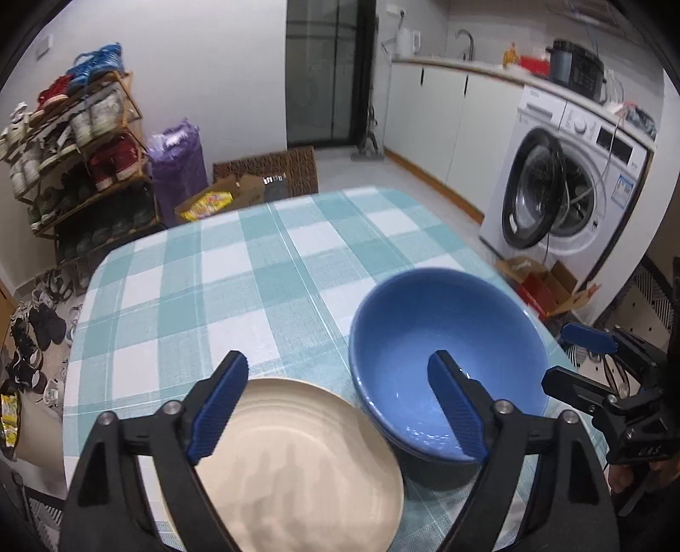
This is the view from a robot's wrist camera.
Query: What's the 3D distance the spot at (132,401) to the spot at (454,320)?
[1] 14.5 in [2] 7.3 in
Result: 1
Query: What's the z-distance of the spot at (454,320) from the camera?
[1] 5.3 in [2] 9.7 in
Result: 2
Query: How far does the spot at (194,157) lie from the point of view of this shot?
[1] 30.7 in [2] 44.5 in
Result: 1
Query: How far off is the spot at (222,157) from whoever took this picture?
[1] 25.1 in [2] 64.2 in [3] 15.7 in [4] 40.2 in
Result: 4
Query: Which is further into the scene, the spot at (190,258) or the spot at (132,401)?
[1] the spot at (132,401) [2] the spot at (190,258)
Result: 2
